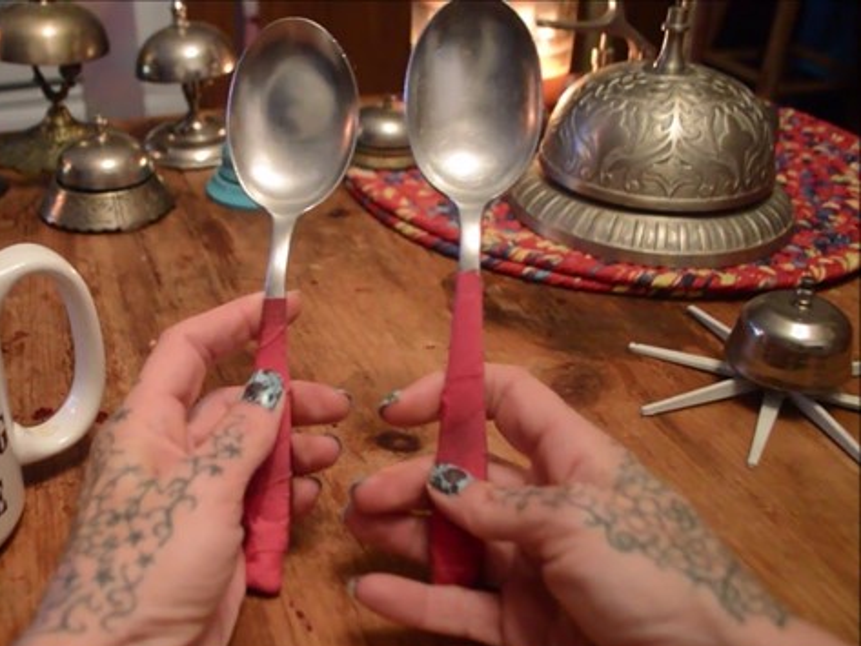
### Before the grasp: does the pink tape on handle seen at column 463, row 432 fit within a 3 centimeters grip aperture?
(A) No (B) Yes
B

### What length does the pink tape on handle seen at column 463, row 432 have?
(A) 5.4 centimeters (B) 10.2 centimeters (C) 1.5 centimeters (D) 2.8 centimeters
B

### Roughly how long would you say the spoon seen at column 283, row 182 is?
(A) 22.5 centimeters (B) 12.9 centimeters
A

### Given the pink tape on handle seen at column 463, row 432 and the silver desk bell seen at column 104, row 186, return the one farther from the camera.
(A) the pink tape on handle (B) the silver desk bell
B

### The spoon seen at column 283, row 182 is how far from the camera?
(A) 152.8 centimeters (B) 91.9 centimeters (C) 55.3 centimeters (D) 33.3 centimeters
C

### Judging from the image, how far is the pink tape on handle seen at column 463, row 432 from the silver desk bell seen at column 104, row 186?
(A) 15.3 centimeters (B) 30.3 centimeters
B

